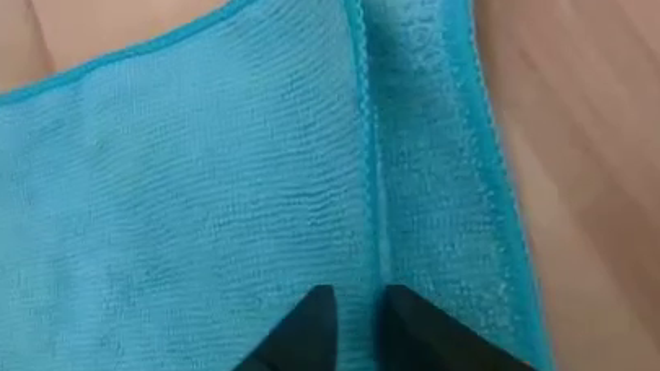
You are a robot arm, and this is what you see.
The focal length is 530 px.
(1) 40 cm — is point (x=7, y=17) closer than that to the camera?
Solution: Yep
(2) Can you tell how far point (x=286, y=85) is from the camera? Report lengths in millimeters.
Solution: 132
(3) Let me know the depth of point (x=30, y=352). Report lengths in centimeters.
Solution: 16
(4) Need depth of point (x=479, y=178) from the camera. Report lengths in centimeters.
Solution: 11
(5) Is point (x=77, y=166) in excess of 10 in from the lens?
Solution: Nope
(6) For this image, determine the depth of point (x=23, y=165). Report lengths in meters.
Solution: 0.17
